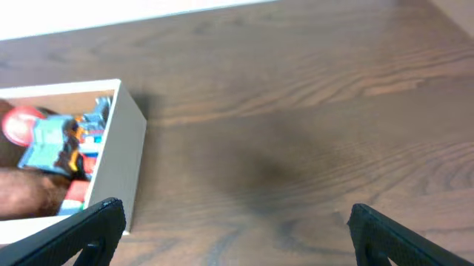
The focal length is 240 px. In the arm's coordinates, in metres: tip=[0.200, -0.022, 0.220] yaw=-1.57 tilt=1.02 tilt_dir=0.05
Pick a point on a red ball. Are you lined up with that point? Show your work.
Red ball: at (18, 122)
Where the gripper would land, going straight down: below the picture
Offset right in the picture ~ -0.312 m
Offset up in the picture ~ 0.168 m
Picture right, in the arm's axes = (cos(yaw), sin(yaw)) = (cos(-1.57), sin(-1.57)) = (0.001, -1.000)
Picture up, in the arm's axes = (-sin(yaw), cos(yaw)) = (1.000, 0.001)
Move = offset right * picture right + offset up * picture up = -0.312 * (0.001, -1.000) + 0.168 * (1.000, 0.001) = (0.168, 0.312) m
New position = tip + move = (0.200, -0.022) + (0.168, 0.312) = (0.368, 0.290) m
Length of the move = sqrt(0.168**2 + 0.312**2) = 0.354 m
Lined up (within 0.02 m)? 0.354 >= 0.02, so no
